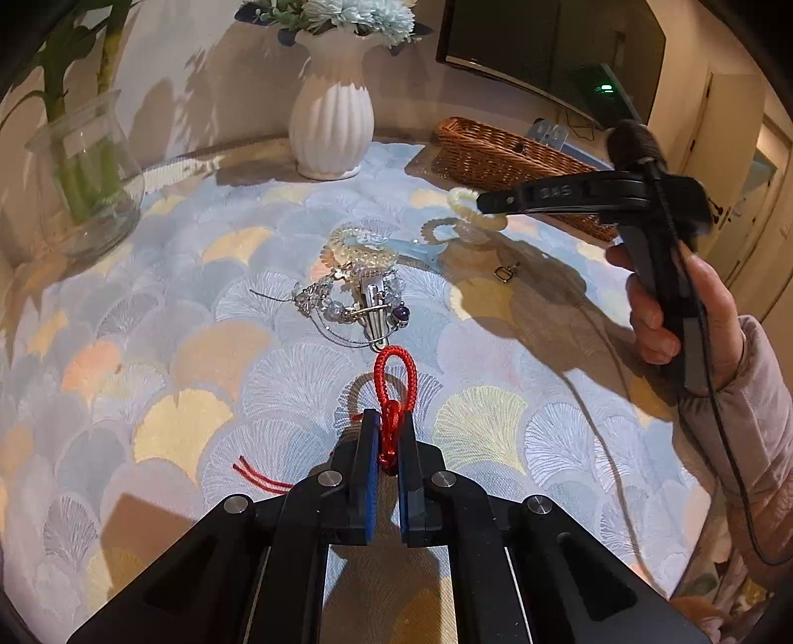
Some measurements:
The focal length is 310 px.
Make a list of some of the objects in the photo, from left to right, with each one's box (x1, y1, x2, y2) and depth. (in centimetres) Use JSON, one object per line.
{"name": "silver hair clip", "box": [250, 262, 410, 352], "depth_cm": 17.8}
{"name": "white ribbed vase", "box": [289, 29, 385, 180], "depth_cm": 24.4}
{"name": "yellow coil hair tie", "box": [327, 226, 399, 269], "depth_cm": 22.3}
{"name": "small metal buckle", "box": [494, 263, 520, 284], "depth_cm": 22.3}

